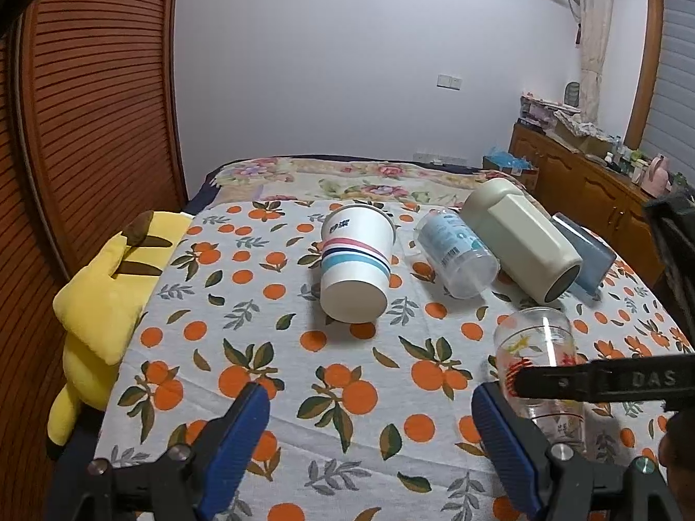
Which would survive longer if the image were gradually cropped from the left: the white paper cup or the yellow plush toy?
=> the white paper cup
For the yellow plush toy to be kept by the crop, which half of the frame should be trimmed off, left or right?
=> right
